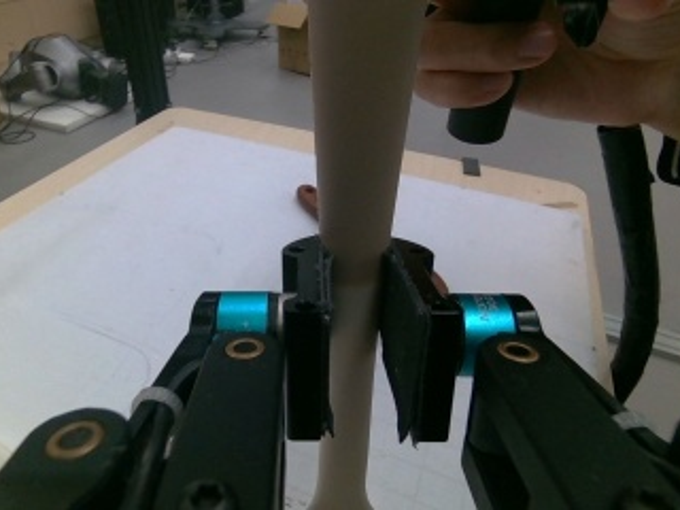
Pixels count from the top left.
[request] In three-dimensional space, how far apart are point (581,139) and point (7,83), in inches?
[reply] 107.1 inches
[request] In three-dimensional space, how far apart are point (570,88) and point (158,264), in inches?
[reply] 12.5 inches
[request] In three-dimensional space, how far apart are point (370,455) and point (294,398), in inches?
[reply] 8.1 inches
